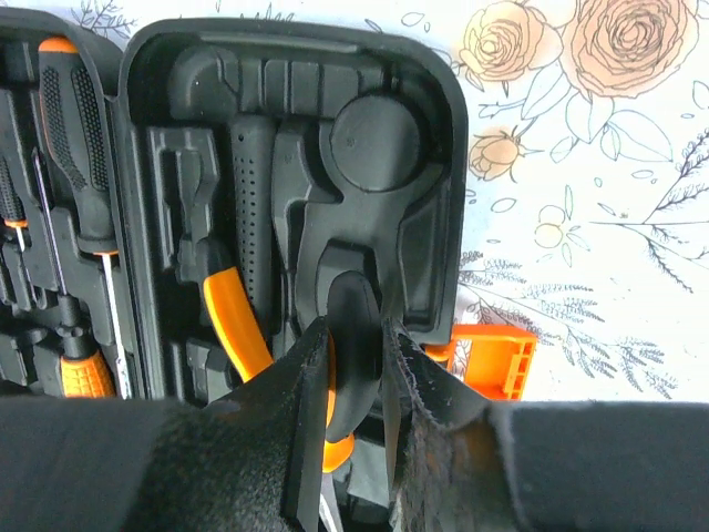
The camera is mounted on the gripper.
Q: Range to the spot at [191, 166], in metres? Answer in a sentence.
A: The distance between the lens and the spot at [191, 166] is 0.191 m.
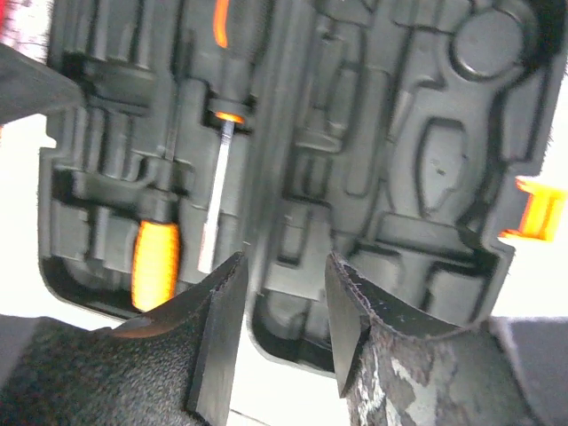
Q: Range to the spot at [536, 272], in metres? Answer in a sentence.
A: The distance between the lens and the spot at [536, 272] is 0.226 m.
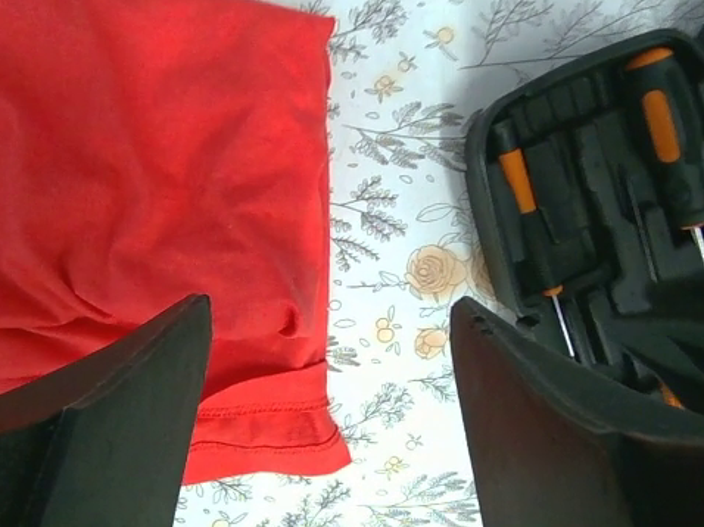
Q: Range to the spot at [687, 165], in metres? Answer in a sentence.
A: The distance between the lens and the spot at [687, 165] is 0.299 m.
